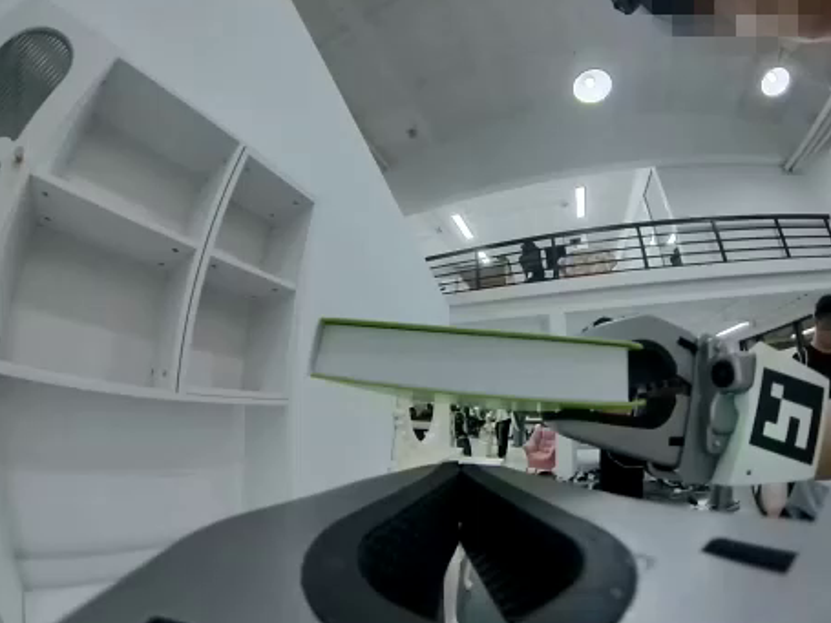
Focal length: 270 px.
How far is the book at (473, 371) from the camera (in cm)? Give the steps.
True size ≈ 3.0 cm
Endpoints: (471, 401), (476, 330)
Apparent size = √((476 - 471)² + (401 - 330)²) = 71 px
Distance = focal length · true size / apparent size = 270 · 3.0 / 71 = 11.4 cm
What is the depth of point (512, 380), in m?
0.113
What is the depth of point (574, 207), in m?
5.217
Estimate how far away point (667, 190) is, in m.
4.029
